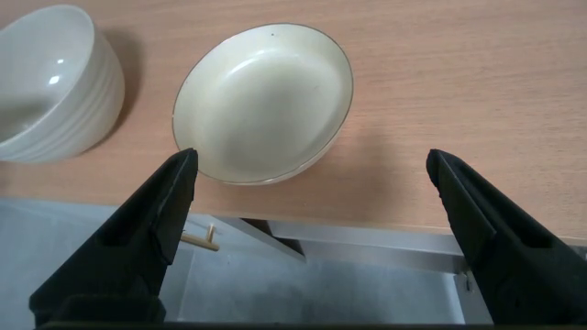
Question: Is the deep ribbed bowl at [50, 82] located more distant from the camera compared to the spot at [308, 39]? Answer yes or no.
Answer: Yes.

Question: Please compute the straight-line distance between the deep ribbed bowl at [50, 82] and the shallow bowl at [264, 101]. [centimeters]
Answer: They're about 21.0 centimeters apart.

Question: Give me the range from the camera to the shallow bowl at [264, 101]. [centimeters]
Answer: Estimated at 24.1 centimeters.

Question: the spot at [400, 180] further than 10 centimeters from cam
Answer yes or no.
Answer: Yes.

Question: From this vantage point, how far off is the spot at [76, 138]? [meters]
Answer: The depth is 0.218 meters.

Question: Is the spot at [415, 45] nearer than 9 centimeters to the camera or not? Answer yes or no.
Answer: No.

